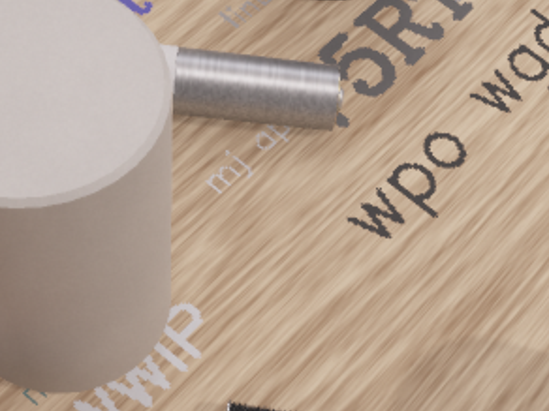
> Range to the spot at x=341, y=143 (mm)? Roughly is fine.
240
> Need depth of the spot at x=386, y=391 from the camera. (Unit: mm) Roughly is fine.
212
> Tell me if the spot at x=346, y=136 is beyond 500 mm from the camera. (yes/no)
No
